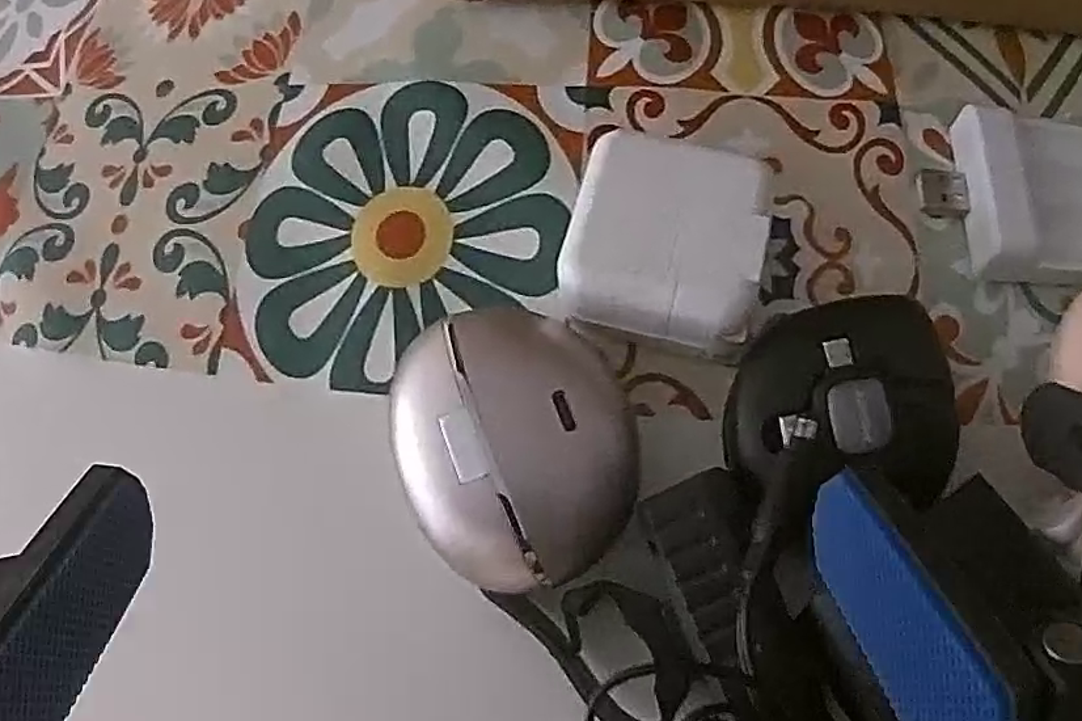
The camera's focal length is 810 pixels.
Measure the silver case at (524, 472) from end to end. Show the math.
Real size ≈ 6.0 cm
Edge pixels: (468, 312), (563, 582)
Size in pixels = √((563 - 468)² + (582 - 312)²) = 286 px
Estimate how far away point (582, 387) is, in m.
0.162
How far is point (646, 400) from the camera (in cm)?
18.5
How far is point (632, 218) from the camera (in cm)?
17.3
